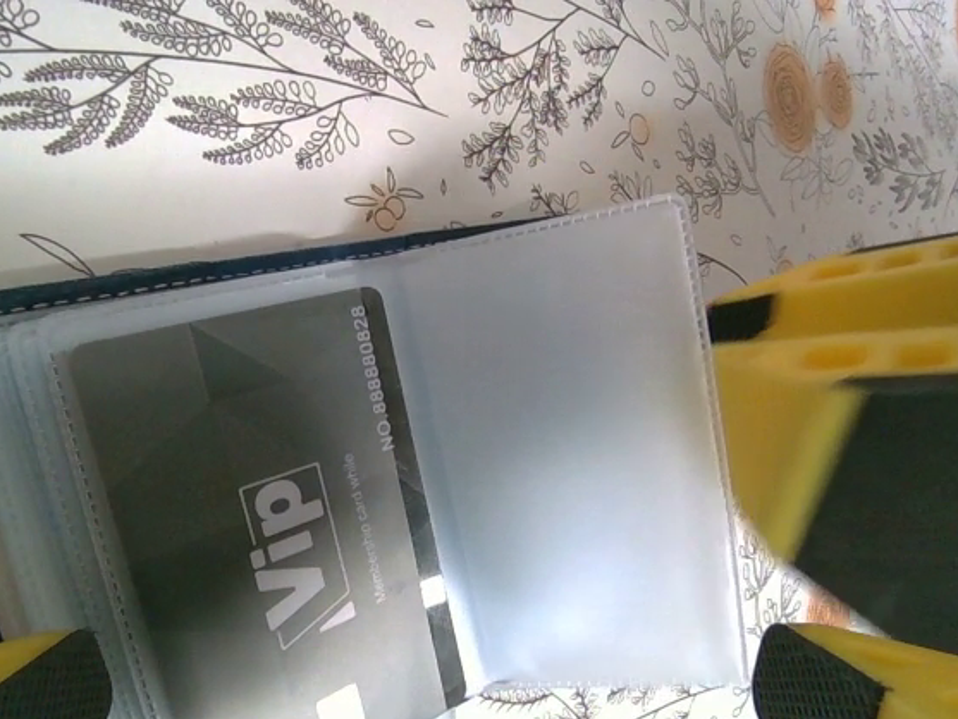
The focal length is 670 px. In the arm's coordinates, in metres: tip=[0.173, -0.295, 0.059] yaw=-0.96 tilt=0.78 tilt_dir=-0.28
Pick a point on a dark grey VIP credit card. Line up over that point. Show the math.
Dark grey VIP credit card: at (265, 568)
Spot straight below the gripper: (312, 607)
Error right in the picture: about -0.009 m
Error up in the picture: about 0.008 m
Picture right, in the arm's axes = (cos(yaw), sin(yaw)) = (cos(-0.96), sin(-0.96)) = (0.574, -0.819)
Picture up, in the arm's axes = (-sin(yaw), cos(yaw)) = (0.819, 0.574)
Move = error right * picture right + error up * picture up = -0.009 * (0.574, -0.819) + 0.008 * (0.819, 0.574) = (0.001, 0.012) m
Goal = tip + move = (0.173, -0.295) + (0.001, 0.012) = (0.174, -0.283) m
Length of the move = sqrt(0.001^2 + 0.012^2) = 0.012 m
Lined up already (within 0.02 m)? 0.012 < 0.02, so yes
